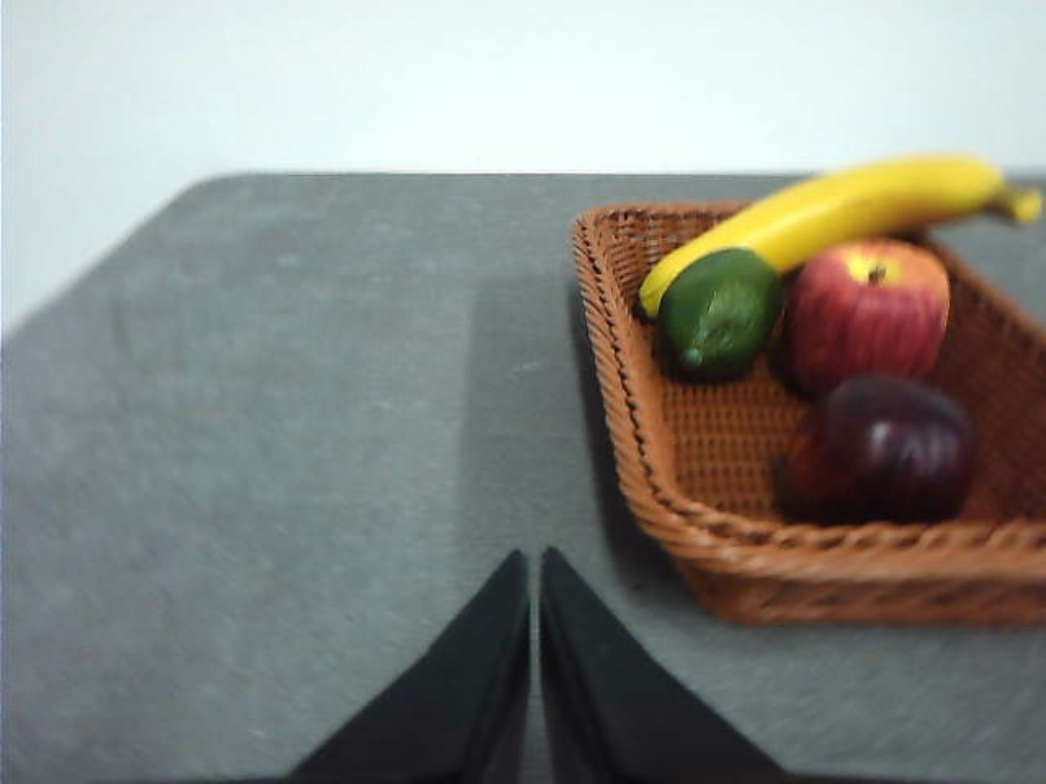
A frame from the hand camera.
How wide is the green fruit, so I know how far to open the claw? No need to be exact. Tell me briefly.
The green fruit: about 5 centimetres.
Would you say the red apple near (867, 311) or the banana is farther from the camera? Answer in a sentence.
The banana is more distant.
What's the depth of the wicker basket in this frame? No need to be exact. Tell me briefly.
About 33 centimetres from the camera.
